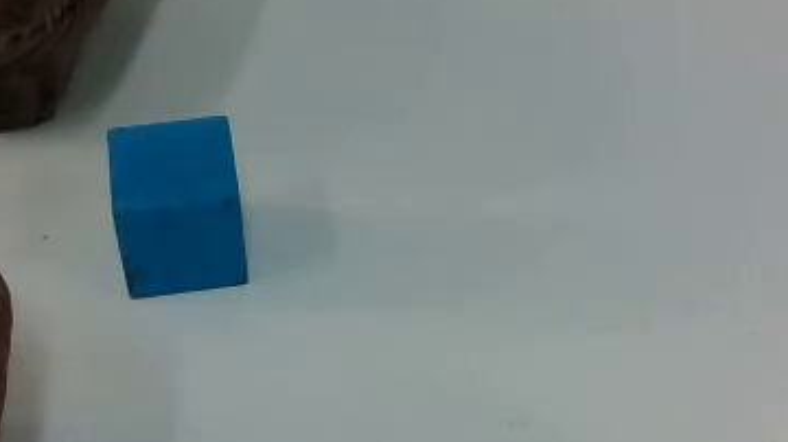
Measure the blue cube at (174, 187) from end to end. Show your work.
True size ≈ 6.6 cm
Edges: (166, 122), (187, 289)
Size in pixels = √((187 − 166)² + (289 − 122)²) = 168 px
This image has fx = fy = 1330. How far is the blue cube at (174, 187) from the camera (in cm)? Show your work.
Distance from the camera = focal length × true size ÷ size in pixels = 1330 × 6.6 ÷ 168 = 52.2 cm
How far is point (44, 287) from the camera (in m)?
0.543
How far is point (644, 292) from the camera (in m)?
0.526
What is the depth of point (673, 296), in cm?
52.4
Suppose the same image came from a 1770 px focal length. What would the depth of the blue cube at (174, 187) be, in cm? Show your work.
Distance from the camera = focal length × true size ÷ size in pixels = 1770 × 6.6 ÷ 168 = 69.5 cm
